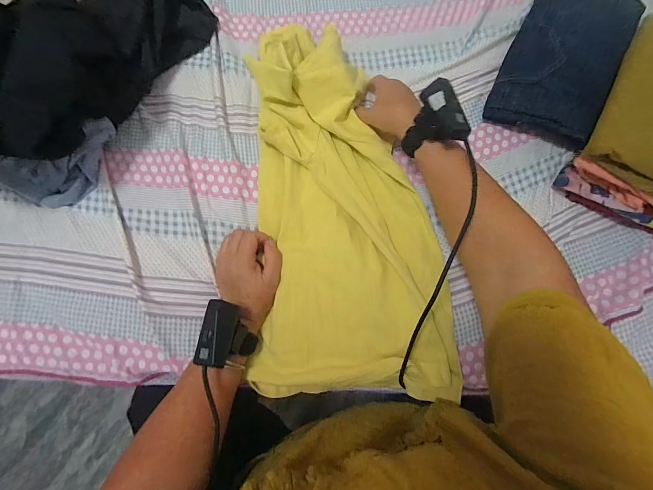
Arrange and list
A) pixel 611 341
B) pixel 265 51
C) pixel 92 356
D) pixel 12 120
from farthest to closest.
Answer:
pixel 265 51 → pixel 92 356 → pixel 12 120 → pixel 611 341

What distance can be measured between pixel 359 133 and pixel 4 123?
0.411 meters

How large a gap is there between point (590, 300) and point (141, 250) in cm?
58.6

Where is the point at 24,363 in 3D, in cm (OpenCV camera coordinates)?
(-37.0, 14.6, 41.3)

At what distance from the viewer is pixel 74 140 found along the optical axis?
1.317ft

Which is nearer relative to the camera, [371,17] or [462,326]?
[462,326]

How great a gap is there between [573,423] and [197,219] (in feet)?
1.439

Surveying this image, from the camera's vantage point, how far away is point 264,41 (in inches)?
19.33

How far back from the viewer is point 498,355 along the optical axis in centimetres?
27.1

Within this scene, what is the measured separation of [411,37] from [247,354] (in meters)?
0.549

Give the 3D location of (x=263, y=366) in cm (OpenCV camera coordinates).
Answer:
(-7.8, 15.1, 40.5)

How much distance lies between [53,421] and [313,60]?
3.417 feet

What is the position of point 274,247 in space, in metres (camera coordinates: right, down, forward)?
(-0.068, 0.002, 0.424)

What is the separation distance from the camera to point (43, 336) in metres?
0.416

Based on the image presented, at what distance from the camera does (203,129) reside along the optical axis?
48.3cm

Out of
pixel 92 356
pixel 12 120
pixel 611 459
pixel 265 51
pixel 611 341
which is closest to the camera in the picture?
pixel 611 459

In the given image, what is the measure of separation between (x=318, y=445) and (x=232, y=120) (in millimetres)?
455

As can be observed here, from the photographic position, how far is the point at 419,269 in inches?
15.87

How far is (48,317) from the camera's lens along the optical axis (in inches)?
16.49

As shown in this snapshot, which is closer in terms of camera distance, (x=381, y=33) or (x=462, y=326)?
(x=462, y=326)

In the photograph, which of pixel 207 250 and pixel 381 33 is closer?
pixel 207 250

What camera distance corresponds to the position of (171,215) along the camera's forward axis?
1.481ft

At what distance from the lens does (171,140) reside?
1.555ft
